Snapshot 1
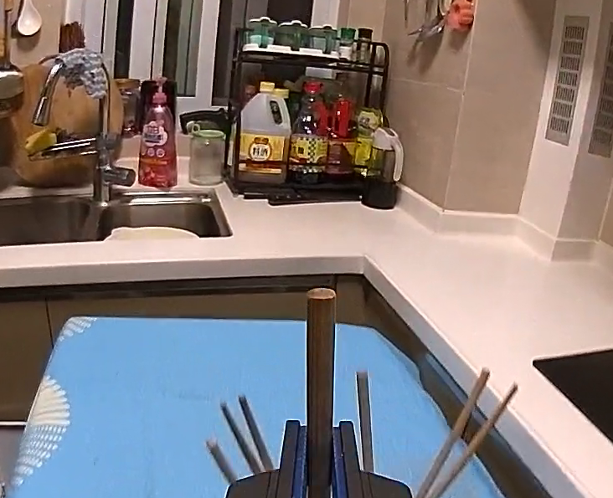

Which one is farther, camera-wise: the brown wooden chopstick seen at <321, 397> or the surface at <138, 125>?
My answer is the surface at <138, 125>.

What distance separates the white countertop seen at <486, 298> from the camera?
Depth: 830 mm.

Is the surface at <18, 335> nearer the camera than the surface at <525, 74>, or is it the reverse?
Going with the surface at <18, 335>.

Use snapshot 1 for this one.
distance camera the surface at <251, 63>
About 1228 mm.

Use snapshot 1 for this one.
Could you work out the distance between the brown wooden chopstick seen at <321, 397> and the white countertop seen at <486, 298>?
Around 781 mm.

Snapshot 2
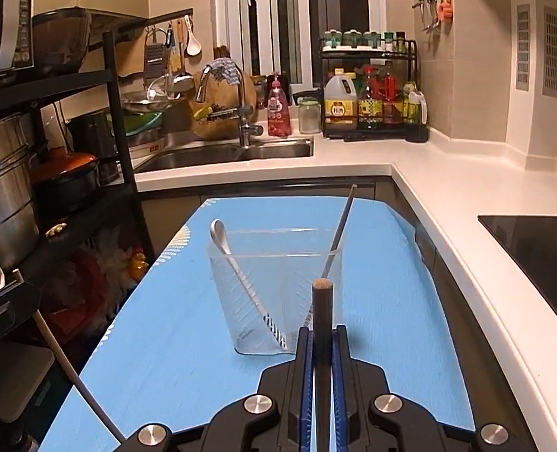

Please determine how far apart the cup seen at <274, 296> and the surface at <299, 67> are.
I'd say 1356 mm.

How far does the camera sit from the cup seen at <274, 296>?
Its depth is about 379 mm.

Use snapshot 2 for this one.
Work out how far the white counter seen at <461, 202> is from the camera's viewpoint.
Estimated at 662 mm.

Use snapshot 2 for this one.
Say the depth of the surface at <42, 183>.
I'd say 729 mm.

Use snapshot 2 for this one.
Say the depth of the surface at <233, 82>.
The camera is 1225 mm from the surface at <233, 82>.

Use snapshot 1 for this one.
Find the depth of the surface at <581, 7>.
Somewhere near 910 mm.

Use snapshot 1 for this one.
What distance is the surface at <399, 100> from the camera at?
Close to 1269 mm.

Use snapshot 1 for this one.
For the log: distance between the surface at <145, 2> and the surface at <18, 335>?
Around 964 mm.

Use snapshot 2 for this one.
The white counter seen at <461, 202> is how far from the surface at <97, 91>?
Around 1464 mm, point to point.

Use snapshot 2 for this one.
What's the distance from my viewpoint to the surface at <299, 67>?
Roughly 1462 mm.

